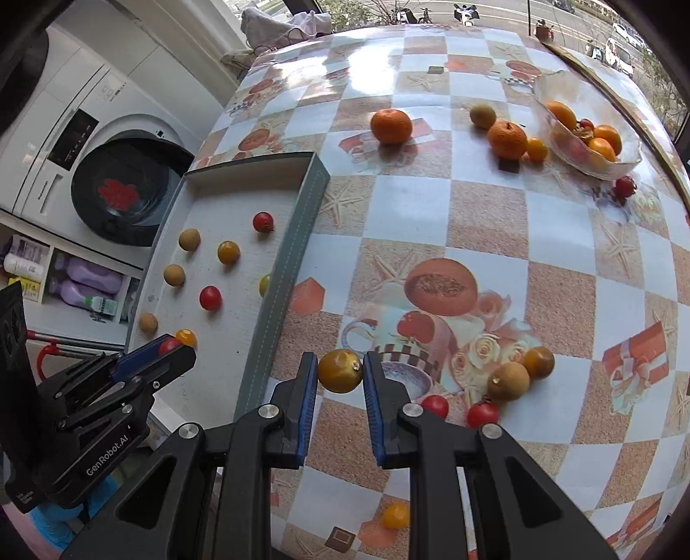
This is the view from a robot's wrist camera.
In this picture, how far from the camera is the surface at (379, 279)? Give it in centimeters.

19.5

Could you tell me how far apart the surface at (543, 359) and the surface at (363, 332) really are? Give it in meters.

0.127

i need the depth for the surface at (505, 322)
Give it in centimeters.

15.5

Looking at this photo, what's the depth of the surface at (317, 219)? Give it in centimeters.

22.8

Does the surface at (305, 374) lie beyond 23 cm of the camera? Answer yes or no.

No.

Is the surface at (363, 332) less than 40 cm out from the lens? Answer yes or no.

Yes.

